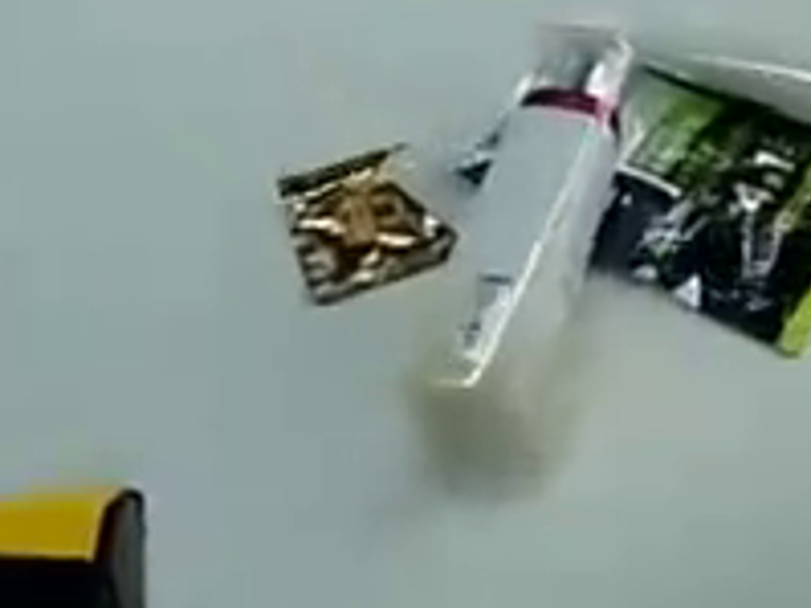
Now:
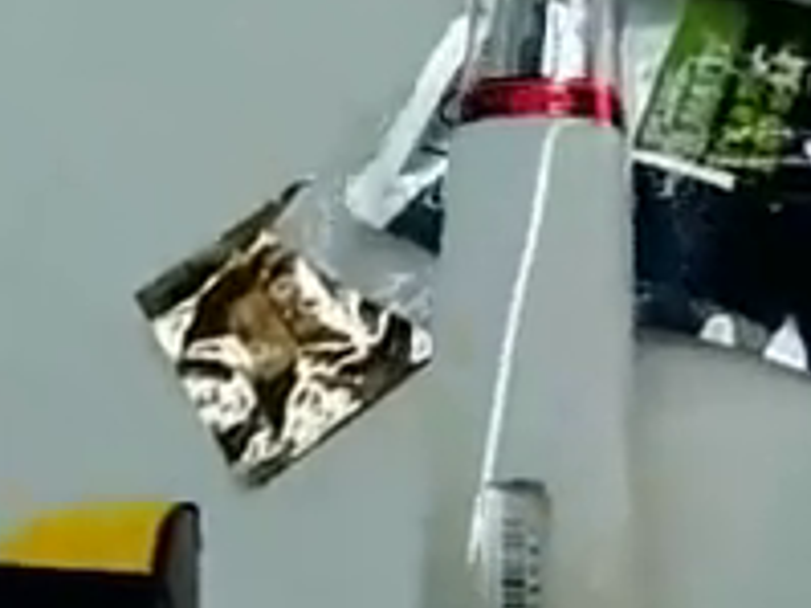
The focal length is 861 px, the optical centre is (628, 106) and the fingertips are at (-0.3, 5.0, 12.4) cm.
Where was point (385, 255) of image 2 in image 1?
[451, 190]
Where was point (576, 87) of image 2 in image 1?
[591, 98]
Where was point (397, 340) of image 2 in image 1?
[442, 242]
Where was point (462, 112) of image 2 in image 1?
[521, 101]
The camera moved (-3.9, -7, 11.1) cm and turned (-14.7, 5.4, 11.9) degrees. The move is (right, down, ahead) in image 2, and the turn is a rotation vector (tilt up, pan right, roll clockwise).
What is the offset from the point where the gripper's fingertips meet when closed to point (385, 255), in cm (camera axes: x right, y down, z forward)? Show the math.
In image 1: (451, 190)
Lens distortion: small
Without the rotation = (451, 190) rotated by (14.7, -5.4, -11.9) degrees = (363, 13)
Shift in y = 13 - 255 = -242 px
Pixels from centre = 13 - 106 = -93 px
Depth = (focal length * move down - pixels from centre * move ahead) / shift = (861 * (-7) - (-93) * 11.1) / (-242) = (-6027 - (-1032.3)) / (-242) = -4994.7 / (-242) = 20.6 cm
Right of the camera ≈ -6.1 cm
Down from the camera ≈ 3.7 cm
From the fingertips = (right, down, depth) - fingertips = (-6.1, 3.7, 20.6) - (-0.3, 5.0, 12.4) = (-5.8, -1.3, 8.2) cm
Would the fingertips close on that exact spot? no
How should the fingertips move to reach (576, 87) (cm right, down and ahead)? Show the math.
In image 1: (591, 98)
Lens distortion: small
Without the rotation = (591, 98) rotated by (14.7, -5.4, -11.9) degrees = (482, -111)
Shift in y = -111 - 87 = -198 px
Pixels from centre = -111 - 106 = -217 px
Depth = (focal length * move down - pixels from centre * move ahead) / shift = (861 * (-7) - (-217) * 11.1) / (-198) = (-6027 - (-2408.7)) / (-198) = -3618.3 / (-198) = 18.3 cm
Right of the camera = (x - centre x) * depth / focal length = (576 - 628) * 18.3 / 861 = -1.1 cm
Down from the camera = (y - centre y) * depth / focal length = (87 - 106) * 18.3 / 861 = -0.4 cm
From the fingertips = (right, down, depth) - fingertips = (-1.1, -0.4, 18.3) - (-0.3, 5.0, 12.4) = (-0.8, -5.4, 5.9) cm
Would the fingertips close on that exact spot? no
